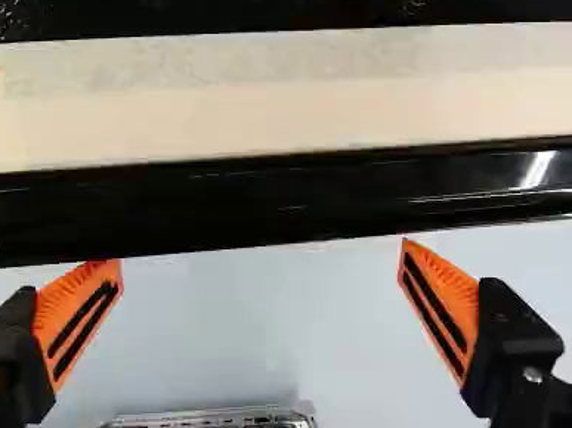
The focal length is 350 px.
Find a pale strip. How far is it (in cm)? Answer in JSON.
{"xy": [132, 99], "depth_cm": 13.8}
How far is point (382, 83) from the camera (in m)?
0.15
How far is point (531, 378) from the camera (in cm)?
10.5
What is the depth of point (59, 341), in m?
0.13
